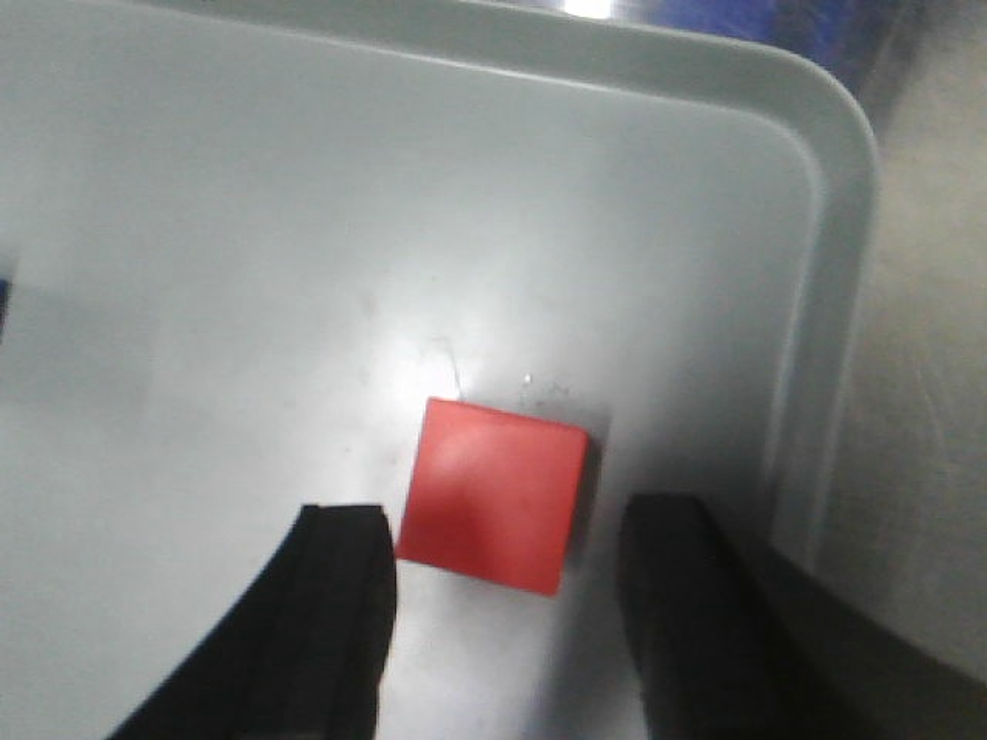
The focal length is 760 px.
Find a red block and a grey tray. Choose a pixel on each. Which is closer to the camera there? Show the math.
Red block: at (495, 481), depth ≈ 16.2 cm
Grey tray: at (293, 219), depth ≈ 21.3 cm
Depths: 16.2 < 21.3
Closer: red block
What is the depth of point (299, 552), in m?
0.098
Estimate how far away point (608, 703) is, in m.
0.189
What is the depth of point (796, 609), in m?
0.083
